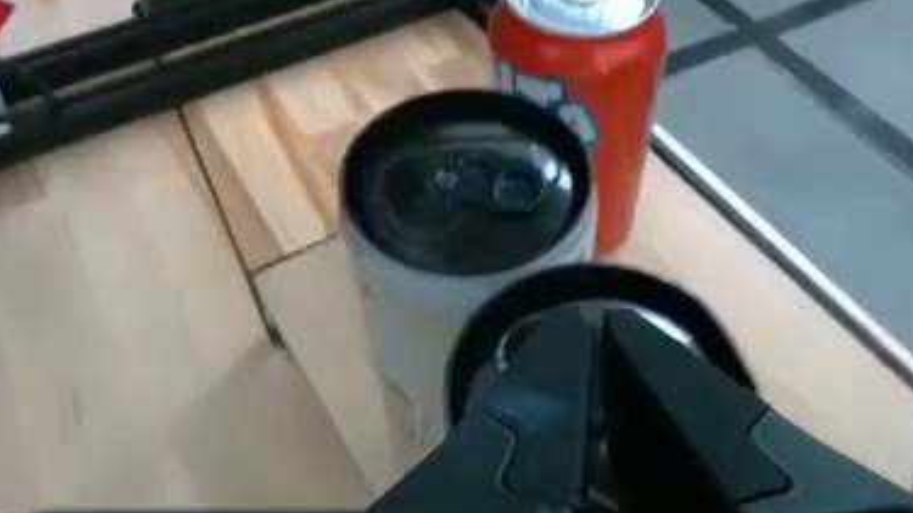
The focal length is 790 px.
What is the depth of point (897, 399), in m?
0.309
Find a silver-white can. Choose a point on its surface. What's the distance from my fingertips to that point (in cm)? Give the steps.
Where the fingertips would meet: at (614, 350), depth ≈ 10.9 cm
Silver-white can: at (468, 183), depth ≈ 17.0 cm
Ahead = object depth - fingertip depth = 17.0 - 10.9 = 6.1 cm
Right of the fingertips ≈ -2.5 cm
Down from the fingertips ≈ -2.5 cm
Straight-line distance = √(ahead² + right² + down²) = √(6.1² + (-2.5)² + (-2.5)²) = 7.1 cm
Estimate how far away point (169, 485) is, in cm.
32.6
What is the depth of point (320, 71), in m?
0.502
